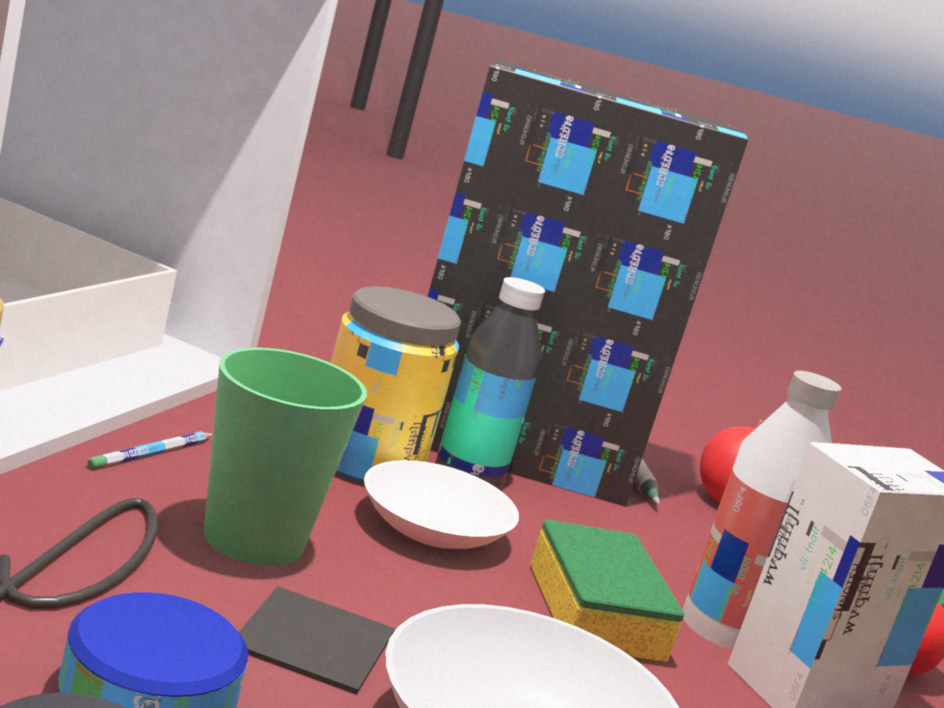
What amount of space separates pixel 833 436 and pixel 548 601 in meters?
0.602

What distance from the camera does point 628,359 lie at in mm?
1015

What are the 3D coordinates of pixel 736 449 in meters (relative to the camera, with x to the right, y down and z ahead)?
(0.208, 0.075, 1.077)

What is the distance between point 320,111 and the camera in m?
2.352

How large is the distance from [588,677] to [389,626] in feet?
0.383

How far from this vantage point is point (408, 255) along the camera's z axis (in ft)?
5.220

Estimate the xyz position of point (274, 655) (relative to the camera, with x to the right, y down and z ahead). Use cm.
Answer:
(-10.3, 15.8, 71.9)

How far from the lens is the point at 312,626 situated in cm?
75.7

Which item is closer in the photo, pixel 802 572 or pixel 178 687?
pixel 178 687

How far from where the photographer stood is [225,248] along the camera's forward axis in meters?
1.064

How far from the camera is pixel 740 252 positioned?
2.167 meters

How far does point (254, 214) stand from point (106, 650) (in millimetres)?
486

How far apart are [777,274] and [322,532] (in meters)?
1.343

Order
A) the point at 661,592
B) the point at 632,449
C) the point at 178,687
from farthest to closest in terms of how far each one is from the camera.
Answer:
the point at 632,449
the point at 661,592
the point at 178,687

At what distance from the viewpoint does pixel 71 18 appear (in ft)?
3.536

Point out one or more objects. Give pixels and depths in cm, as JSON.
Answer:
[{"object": "pencil", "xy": [146, 450], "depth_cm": 90.4}, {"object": "bowl", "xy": [440, 504], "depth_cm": 94.9}]

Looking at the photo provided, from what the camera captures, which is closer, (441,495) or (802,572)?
(802,572)

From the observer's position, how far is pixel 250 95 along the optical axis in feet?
3.380
